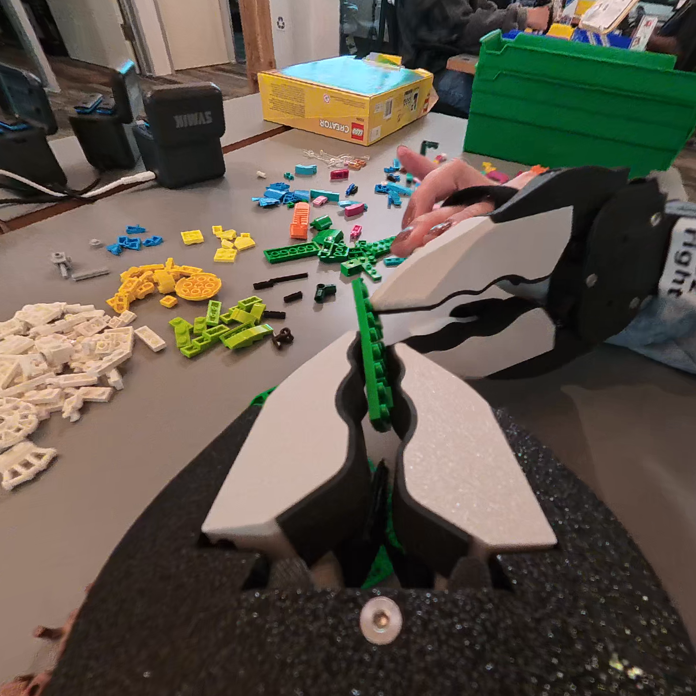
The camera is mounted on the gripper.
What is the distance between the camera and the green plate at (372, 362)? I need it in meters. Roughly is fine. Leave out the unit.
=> 0.11
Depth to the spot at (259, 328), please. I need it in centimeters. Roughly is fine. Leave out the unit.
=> 25
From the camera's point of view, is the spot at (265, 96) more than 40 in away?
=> No
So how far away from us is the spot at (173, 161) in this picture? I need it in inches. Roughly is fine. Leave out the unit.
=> 16
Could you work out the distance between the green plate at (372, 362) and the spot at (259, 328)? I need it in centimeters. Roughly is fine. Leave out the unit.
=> 15
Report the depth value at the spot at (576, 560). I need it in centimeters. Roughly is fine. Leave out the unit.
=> 5
